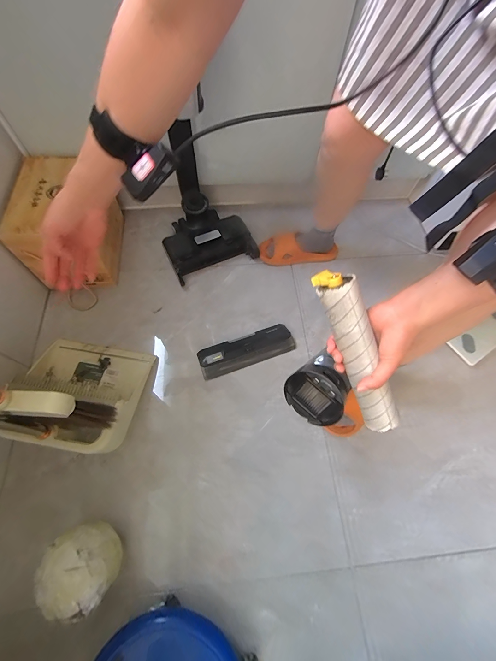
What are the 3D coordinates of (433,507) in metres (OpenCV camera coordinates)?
(0.399, 0.381, 0.622)

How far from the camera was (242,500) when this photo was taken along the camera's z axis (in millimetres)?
626

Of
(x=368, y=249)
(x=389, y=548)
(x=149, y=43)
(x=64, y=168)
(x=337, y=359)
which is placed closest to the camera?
(x=149, y=43)

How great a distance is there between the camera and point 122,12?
0.266 meters

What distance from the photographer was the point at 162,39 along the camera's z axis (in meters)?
0.266

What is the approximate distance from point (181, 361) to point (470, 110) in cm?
69.1

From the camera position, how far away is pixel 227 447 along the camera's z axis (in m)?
0.678

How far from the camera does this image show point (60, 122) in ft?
2.489

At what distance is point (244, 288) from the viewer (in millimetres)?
848

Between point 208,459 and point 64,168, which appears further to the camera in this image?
point 64,168

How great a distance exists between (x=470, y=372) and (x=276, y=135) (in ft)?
2.774

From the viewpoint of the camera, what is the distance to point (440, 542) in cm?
58.8

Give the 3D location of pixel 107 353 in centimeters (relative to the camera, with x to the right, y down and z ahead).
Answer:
(-36.3, 6.0, 74.7)

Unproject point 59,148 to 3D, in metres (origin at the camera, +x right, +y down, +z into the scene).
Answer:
(-0.519, -0.502, 0.796)

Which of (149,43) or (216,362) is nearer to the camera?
(149,43)

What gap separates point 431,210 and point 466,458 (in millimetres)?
591

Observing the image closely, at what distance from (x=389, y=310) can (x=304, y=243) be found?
0.565 m

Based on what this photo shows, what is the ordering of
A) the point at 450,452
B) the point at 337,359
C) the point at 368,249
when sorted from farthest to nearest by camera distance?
the point at 368,249 → the point at 450,452 → the point at 337,359

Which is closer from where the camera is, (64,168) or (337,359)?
(337,359)

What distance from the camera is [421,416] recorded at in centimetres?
72.8

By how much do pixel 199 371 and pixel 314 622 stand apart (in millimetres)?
597

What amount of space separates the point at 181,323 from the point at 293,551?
1.902 feet

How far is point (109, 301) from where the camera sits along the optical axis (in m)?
0.814
